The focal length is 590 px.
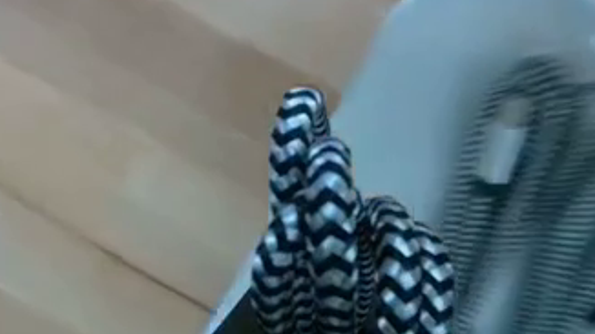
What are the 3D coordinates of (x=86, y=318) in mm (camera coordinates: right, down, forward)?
(-88, 63, 240)

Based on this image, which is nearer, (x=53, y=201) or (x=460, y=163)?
(x=460, y=163)

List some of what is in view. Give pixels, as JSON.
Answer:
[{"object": "coiled black-and-white braided USB cable", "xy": [336, 300]}]

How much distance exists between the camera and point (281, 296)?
7.1 centimetres

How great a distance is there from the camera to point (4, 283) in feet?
0.785

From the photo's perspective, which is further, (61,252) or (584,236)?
(61,252)

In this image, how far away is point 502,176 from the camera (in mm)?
198

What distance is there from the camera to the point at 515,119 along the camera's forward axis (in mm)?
194

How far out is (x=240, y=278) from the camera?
22.6 centimetres

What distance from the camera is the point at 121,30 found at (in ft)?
0.670

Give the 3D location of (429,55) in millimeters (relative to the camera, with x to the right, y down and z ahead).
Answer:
(42, -35, 195)

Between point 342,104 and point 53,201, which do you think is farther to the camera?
point 53,201

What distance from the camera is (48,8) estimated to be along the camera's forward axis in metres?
0.205

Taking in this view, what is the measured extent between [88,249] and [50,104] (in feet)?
0.191

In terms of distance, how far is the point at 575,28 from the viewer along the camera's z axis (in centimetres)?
18.8

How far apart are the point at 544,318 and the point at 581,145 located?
0.060 m

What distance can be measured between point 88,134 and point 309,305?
0.168 metres

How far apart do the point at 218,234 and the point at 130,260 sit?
0.038m
